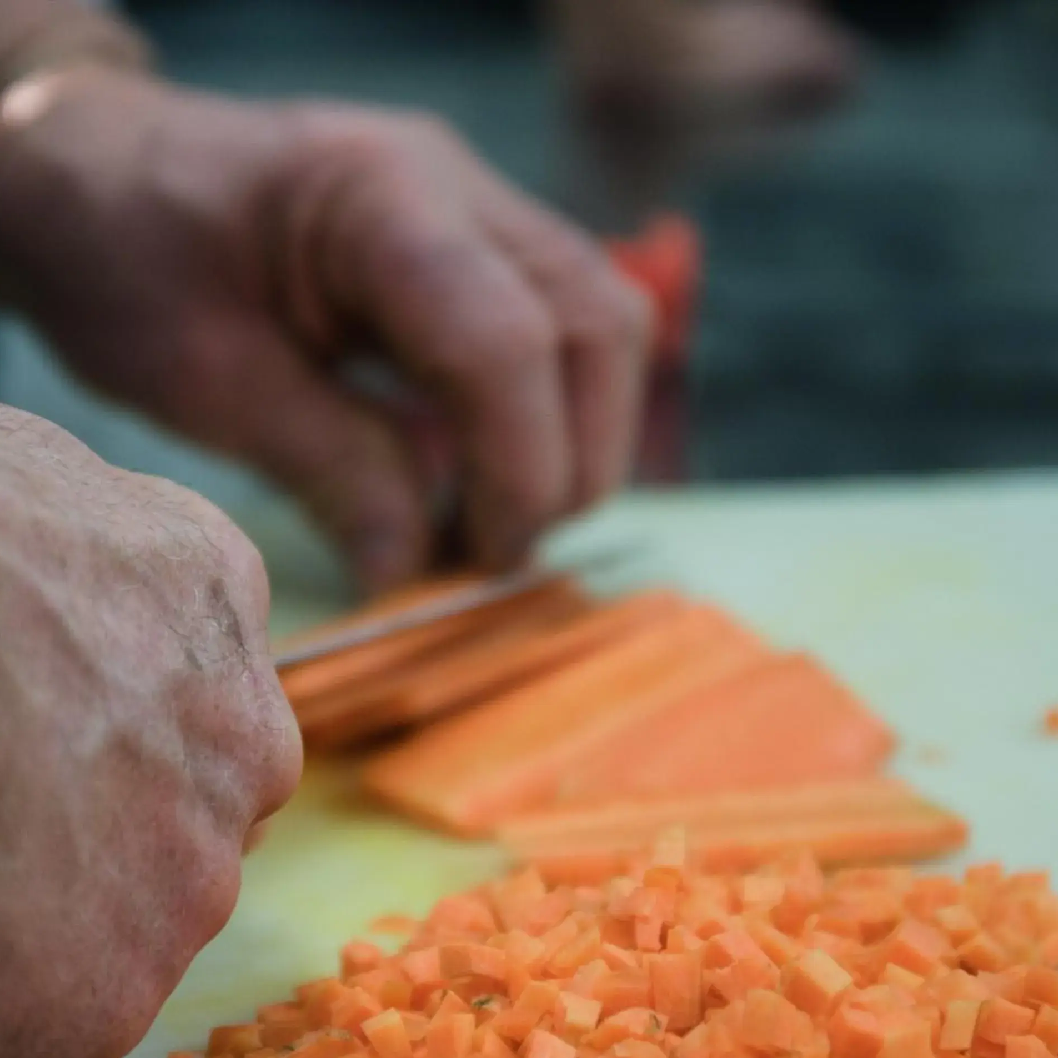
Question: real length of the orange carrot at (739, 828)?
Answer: 0.073 meters

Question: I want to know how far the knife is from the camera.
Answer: 0.424 meters

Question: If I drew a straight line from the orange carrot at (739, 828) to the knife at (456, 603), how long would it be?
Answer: 0.083 meters

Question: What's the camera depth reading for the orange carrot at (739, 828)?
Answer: 0.360 meters

